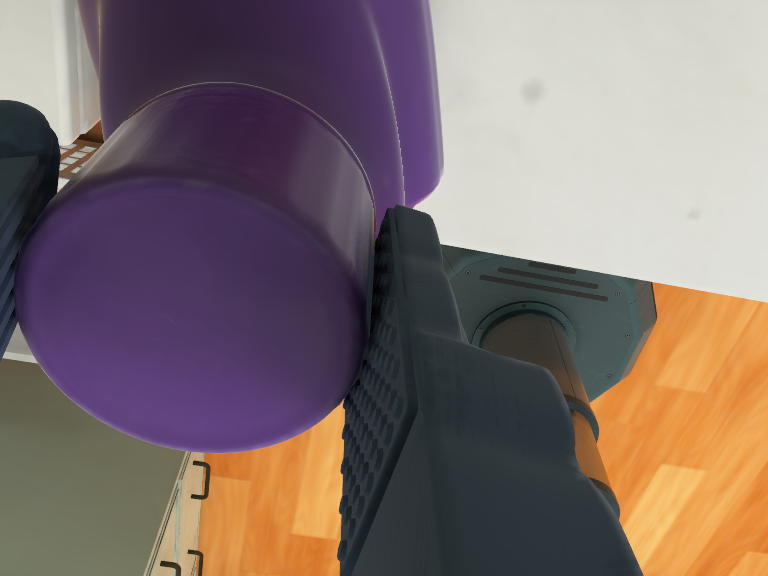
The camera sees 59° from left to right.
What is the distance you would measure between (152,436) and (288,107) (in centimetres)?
6.5

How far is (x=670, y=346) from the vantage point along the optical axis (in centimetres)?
154.3

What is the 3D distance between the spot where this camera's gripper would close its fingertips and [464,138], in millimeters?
265

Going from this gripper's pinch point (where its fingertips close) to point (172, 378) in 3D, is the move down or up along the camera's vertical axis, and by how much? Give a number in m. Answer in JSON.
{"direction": "down", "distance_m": 0.019}

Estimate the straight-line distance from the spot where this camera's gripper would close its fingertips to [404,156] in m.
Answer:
0.043

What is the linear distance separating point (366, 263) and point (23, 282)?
53mm

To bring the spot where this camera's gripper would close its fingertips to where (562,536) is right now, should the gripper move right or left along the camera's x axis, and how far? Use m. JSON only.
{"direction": "right", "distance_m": 0.021}

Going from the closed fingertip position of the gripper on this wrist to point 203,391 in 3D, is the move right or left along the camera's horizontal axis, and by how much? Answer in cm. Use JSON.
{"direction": "left", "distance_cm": 2.6}

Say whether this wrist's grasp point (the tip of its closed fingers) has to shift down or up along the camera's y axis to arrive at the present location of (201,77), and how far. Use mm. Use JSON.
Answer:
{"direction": "up", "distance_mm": 38}

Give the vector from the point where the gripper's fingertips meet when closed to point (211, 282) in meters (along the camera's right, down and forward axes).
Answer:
(-0.022, 0.003, -0.042)

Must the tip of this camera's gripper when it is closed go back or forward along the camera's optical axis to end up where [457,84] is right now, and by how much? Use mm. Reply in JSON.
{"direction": "forward", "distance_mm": 230}

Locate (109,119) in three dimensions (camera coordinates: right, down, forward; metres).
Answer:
(-0.061, -0.037, 0.150)

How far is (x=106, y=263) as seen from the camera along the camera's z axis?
0.333ft

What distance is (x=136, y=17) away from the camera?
14.2cm

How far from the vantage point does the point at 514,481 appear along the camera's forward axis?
6.8 cm

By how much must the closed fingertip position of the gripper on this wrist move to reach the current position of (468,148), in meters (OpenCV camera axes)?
(0.054, -0.077, 0.250)

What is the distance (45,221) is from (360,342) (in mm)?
50

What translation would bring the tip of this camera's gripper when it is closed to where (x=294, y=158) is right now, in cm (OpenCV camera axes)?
(-1.0, -1.7, -3.6)

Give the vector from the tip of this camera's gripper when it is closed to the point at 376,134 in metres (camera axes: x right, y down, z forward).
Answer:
(0.003, -0.030, 0.004)

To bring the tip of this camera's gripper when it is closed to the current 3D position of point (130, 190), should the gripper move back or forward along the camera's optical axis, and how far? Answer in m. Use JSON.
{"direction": "back", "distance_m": 0.050}
